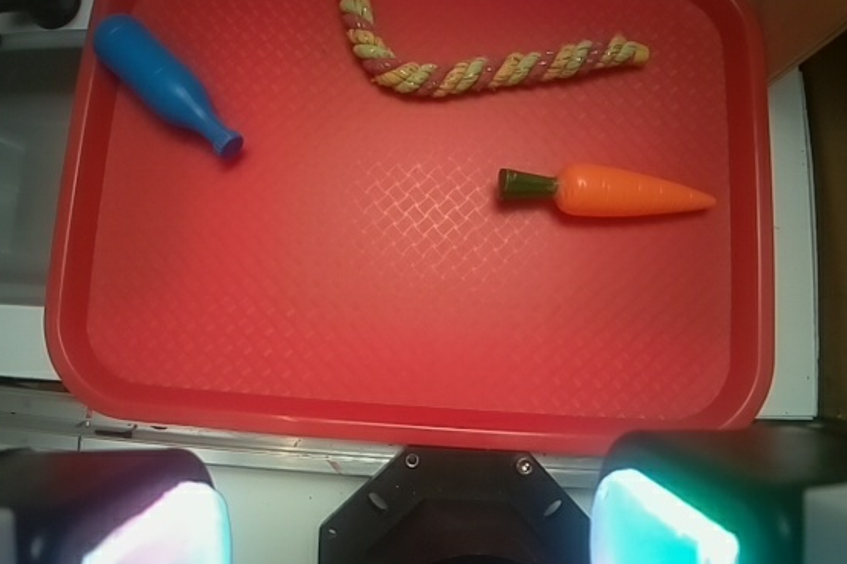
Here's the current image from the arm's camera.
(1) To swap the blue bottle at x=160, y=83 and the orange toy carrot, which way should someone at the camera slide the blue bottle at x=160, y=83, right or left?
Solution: right
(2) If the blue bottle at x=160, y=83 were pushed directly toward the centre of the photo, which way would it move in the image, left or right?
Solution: right
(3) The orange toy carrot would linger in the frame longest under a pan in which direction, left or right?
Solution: right
